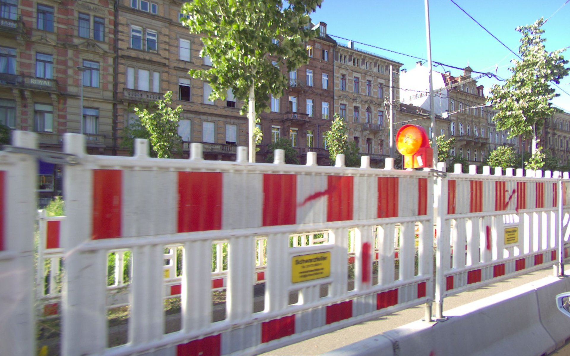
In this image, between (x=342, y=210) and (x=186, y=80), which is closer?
(x=186, y=80)

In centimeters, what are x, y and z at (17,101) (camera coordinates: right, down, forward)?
(-2028, -566, 2200)

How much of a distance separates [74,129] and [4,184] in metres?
6.24

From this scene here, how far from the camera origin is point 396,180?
1.90 meters

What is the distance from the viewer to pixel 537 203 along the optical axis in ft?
9.85

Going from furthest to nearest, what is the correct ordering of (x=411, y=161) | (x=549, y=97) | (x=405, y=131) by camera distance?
(x=405, y=131) → (x=411, y=161) → (x=549, y=97)

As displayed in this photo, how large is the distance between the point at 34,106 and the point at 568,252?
100 ft

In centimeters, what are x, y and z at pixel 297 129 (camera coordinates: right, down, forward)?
(114, -572, 3425)

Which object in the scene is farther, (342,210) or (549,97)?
(549,97)

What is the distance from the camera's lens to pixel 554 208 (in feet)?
10.7

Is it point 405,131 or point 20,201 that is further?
point 405,131

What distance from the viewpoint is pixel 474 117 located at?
5320 cm

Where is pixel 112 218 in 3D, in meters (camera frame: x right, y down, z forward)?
(-1.71, 0.36, 2.86)

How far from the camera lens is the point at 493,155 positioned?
28245 mm

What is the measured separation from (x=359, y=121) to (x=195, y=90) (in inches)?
1573

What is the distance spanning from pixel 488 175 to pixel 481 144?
757 centimetres

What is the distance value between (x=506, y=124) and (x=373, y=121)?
3158 cm

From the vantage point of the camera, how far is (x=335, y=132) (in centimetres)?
1796

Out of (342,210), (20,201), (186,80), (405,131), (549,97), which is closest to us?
(186,80)

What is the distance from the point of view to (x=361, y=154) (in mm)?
31511

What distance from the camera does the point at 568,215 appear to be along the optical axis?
3450 mm

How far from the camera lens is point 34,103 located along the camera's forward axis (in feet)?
74.7

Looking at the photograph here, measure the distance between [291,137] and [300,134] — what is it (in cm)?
122
